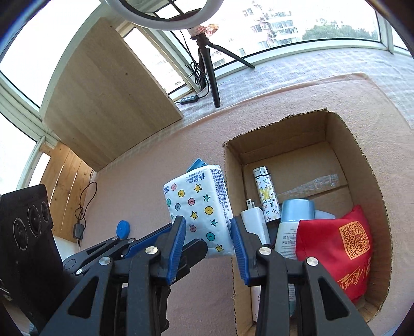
1. Is it the case that point (184, 223) is closer to the camera than the pale wooden board located at (108, 95)? Answer yes or no.
Yes.
2. Give me the range from the camera to point (245, 215). Answer in mm. Roughly is fine. Just the number.
183
3. Which is closer to the camera if you compare point (283, 229) and point (102, 206)?
point (283, 229)
4. closer to camera: point (251, 227) or point (130, 179)?
point (251, 227)
5. Give me the range from the camera to point (207, 54). Answer in mm. Roughly is fine. Just the number.
292
